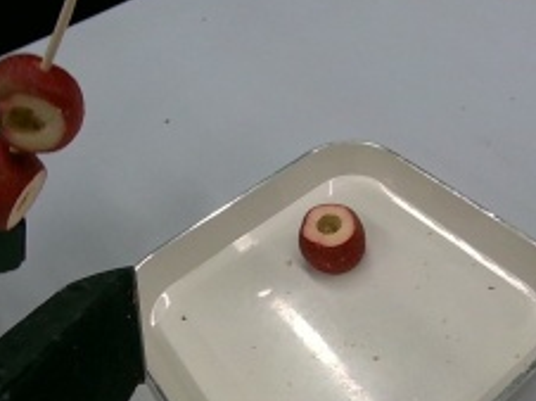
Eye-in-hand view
Taking depth into account, what's the distance between the shallow white tray at pixel (328, 376) and the red cored fruit at pixel (330, 236), in inches? Leave out the unit.
Answer:
2.3
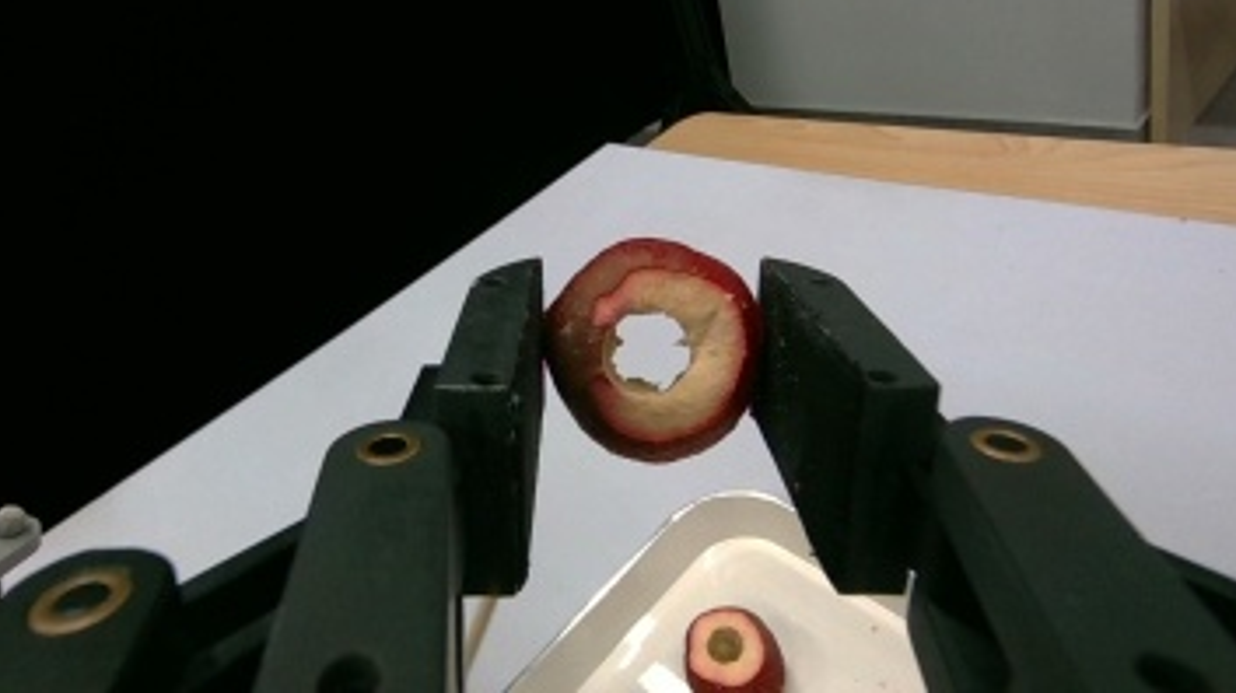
Taking depth into account, what's the distance between the red cored fruit at pixel (646, 278) and the shallow white tray at pixel (730, 558), in inches? Leave out the unit.
Answer:
8.9
